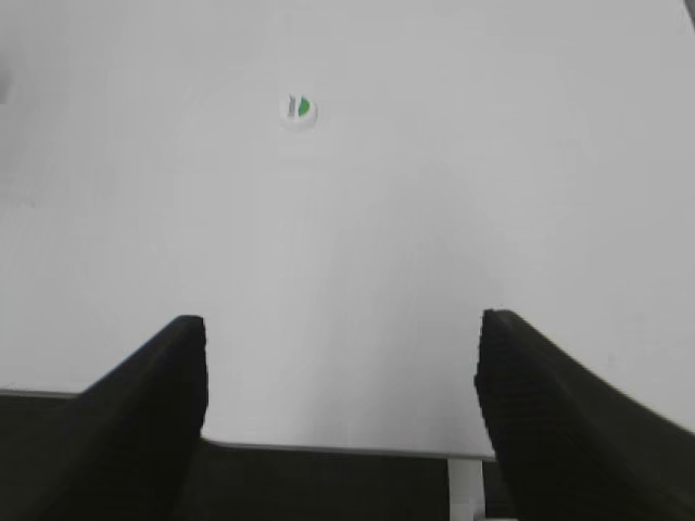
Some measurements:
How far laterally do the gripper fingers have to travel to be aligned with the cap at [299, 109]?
Something like 0.030 meters to the left.
